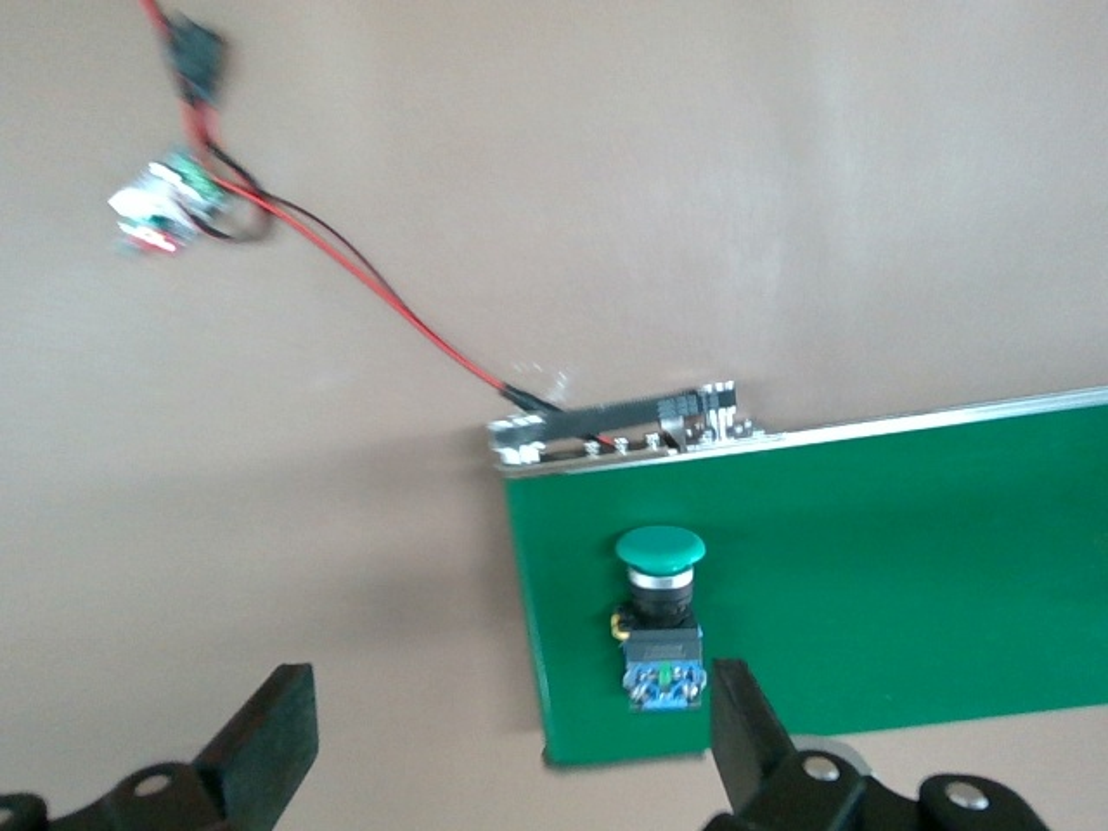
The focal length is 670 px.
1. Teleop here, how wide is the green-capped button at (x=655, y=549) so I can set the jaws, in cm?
Roughly 2.2 cm.
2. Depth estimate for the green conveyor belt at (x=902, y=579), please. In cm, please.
Roughly 31.4 cm.
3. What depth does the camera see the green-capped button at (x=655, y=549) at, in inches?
Roughly 12.2 in.
